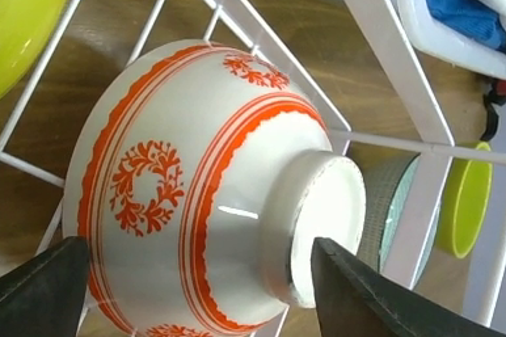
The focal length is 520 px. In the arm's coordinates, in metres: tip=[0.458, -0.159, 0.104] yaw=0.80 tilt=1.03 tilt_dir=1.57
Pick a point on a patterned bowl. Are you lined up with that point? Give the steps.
Patterned bowl: pixel (206, 184)
Where the gripper would land if it went straight down: (197, 248)
Error right in the image ≈ -0.003 m
Error up in the image ≈ 0.020 m
Image right, in the arm's axes = (cos(yaw), sin(yaw)) = (cos(0.80), sin(0.80)) = (0.697, 0.717)
Image up, in the arm's axes = (-sin(yaw), cos(yaw)) = (-0.717, 0.697)
Move = error right · image right + error up · image up = -0.003 · (0.697, 0.717) + 0.020 · (-0.717, 0.697) = (-0.016, 0.012) m
New position = tip + move = (0.458, -0.159) + (-0.016, 0.012) = (0.442, -0.147) m
Distance to move = √((-0.016)² + 0.012²) = 0.02000 m
Lined up (within 0.02 m)? 0.02000 ≥ 0.02, so no
